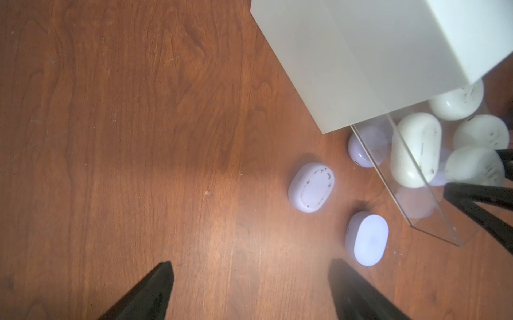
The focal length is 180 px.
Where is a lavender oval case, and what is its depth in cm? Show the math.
Position in the image: (310, 188)
Endpoints: (297, 208), (325, 165)
Size in the image = sqrt((325 - 297)**2 + (208 - 165)**2) = 51 px
Physical size ~ 5.6 cm
Depth = focal length * physical size / size in the image = 180 * 5.6 / 51 = 19.8 cm
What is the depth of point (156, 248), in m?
0.210
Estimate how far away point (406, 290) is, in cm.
25.0
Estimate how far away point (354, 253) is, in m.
0.216
